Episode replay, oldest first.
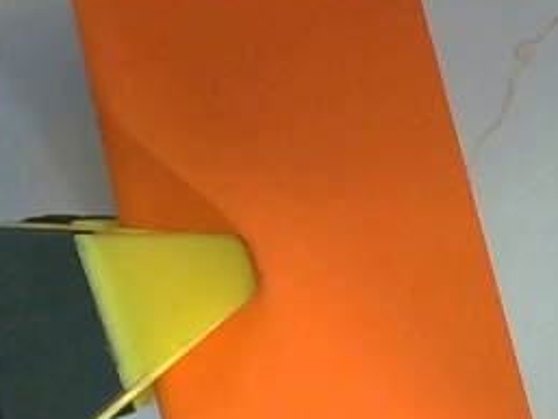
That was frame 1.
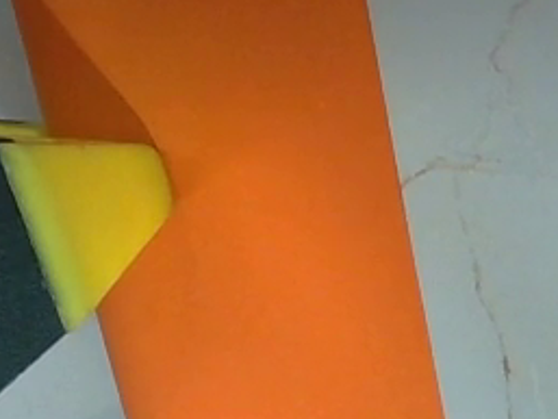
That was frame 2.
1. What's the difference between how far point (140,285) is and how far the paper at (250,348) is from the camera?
About 3.5 centimetres.
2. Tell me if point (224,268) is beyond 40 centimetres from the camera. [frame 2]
No
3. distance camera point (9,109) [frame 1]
Its depth is about 37.7 centimetres.
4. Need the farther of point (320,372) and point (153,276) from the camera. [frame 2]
Point (153,276), by depth.
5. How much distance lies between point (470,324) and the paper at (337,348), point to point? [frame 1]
roughly 4.1 centimetres
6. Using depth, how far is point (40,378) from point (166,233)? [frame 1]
Around 4.3 centimetres, point to point.
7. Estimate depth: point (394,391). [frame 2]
I'd say 16.3 centimetres.
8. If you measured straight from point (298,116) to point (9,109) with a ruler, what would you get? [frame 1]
Estimated: 20.7 centimetres.
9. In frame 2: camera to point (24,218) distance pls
I'd say 14.8 centimetres.
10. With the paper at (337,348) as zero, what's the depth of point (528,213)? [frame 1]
Something like -5.0 centimetres.
